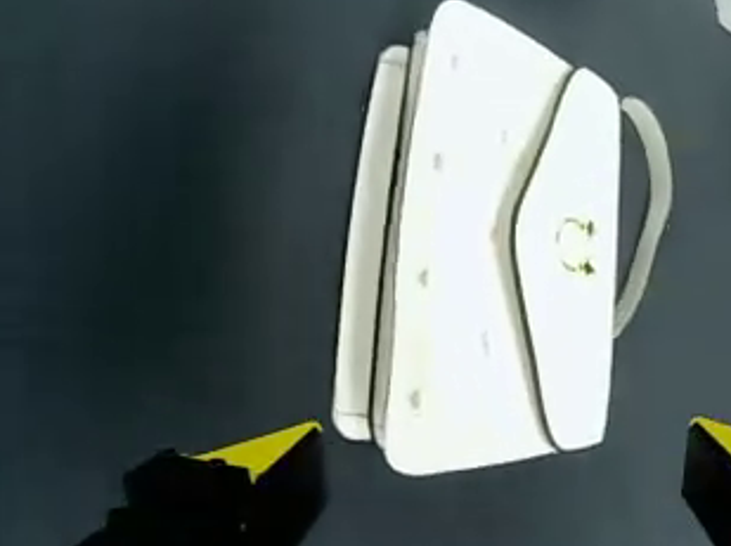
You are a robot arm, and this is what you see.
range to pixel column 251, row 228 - 22.5 cm
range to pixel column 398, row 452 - 18.2 cm
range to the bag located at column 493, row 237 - 20.1 cm
